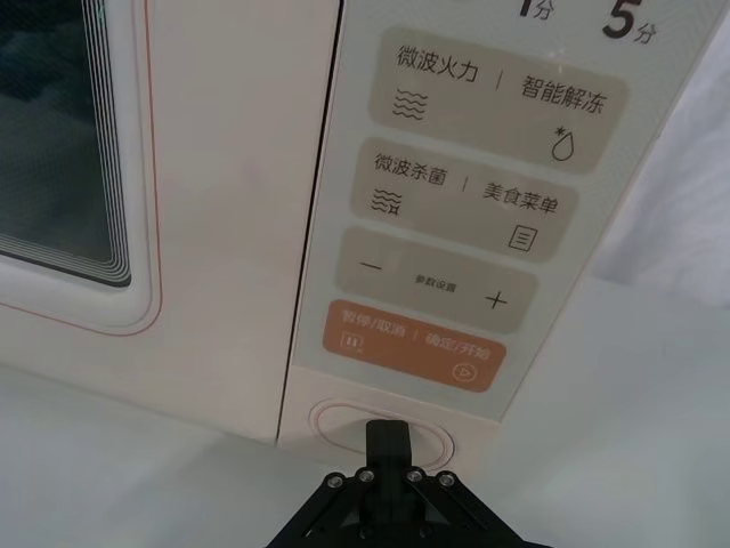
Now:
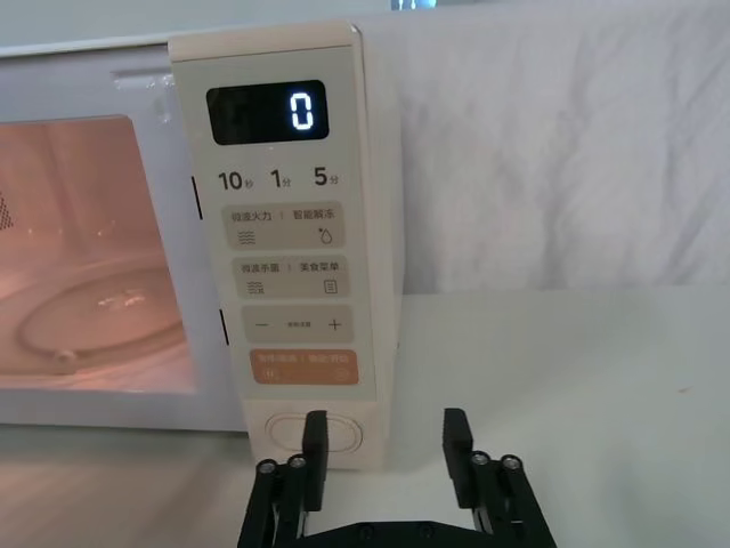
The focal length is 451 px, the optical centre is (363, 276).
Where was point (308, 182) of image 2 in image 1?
[591, 23]
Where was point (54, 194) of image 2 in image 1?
out of view
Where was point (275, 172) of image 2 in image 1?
out of view
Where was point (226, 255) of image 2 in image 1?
[357, 127]
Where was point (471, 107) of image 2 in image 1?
hidden
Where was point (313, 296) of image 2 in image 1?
[483, 245]
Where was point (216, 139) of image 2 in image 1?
out of view
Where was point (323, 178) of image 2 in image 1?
[625, 23]
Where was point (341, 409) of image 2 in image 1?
[440, 417]
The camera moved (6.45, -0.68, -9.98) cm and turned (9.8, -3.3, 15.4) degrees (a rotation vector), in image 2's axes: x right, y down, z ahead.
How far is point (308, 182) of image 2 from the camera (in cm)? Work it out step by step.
Match in image 1: (591, 23)
Lens distortion: small
Without the rotation = (591, 23) rotated by (-9.8, 3.3, -15.4) degrees = (541, 61)
Shift in x = 541 − 308 = 233 px
Pixels from centre = 541 − 363 = 178 px
Depth = (focal length × move right − pixels from centre × move ahead) / shift = (451 × 6.45 − 178 × (-9.98)) / 233 = (2908.95 − (-1776.44)) / 233 = 4685.39 / 233 = 20.1 cm
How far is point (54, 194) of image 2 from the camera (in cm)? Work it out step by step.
Match in image 1: out of view, so can't triangulate
Estimated depth ≈ 52.1 cm
